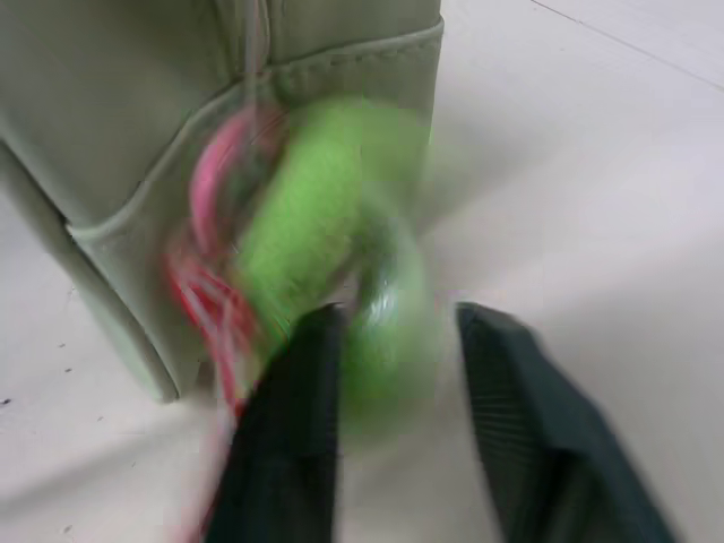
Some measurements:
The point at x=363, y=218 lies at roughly 98 millimetres from the camera.
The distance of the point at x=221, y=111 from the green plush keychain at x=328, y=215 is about 32 millimetres.
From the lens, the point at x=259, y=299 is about 90 millimetres away.
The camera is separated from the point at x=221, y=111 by 95 millimetres.
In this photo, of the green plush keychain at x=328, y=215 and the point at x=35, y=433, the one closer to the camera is the green plush keychain at x=328, y=215.
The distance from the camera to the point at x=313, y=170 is 96 millimetres.
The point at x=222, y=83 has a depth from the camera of 104 millimetres.
